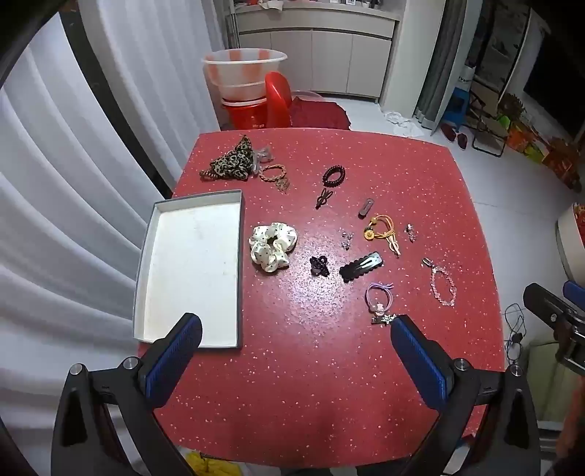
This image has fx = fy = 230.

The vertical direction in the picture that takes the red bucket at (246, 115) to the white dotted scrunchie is down.
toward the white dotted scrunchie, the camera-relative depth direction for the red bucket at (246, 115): closer
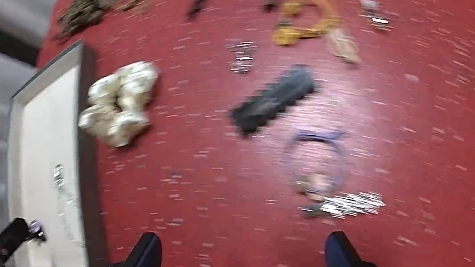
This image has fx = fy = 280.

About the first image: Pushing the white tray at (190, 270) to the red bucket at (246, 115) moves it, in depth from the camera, farther
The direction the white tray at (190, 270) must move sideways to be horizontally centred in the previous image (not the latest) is right.
